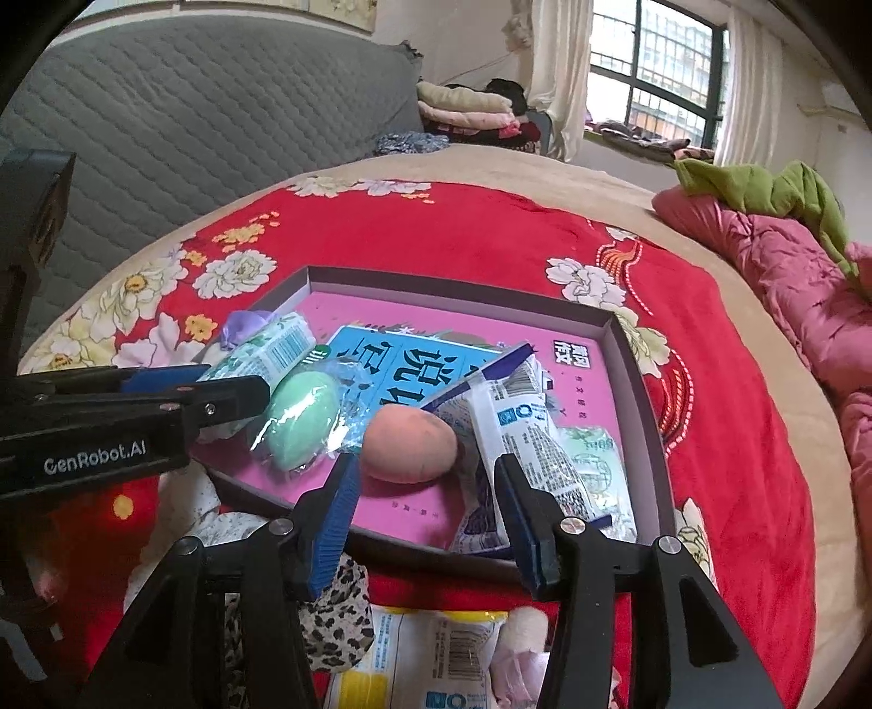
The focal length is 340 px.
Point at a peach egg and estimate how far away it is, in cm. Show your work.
Pixel: (409, 445)
Endpoints: (364, 436), (457, 459)
Size in pixels = sqrt((457 - 364)**2 + (459 - 436)**2) = 96 px
Real size ~ 4.6 cm
Depth = focal length * real size / size in pixels = 340 * 4.6 / 96 = 16.3 cm
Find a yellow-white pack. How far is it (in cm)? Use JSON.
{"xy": [425, 655], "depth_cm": 10.4}
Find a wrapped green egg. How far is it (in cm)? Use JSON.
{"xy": [303, 426], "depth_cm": 16.2}
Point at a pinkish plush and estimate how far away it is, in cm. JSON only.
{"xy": [518, 649], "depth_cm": 10.2}
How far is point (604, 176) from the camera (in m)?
1.13
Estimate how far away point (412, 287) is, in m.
0.30
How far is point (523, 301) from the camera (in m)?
0.28
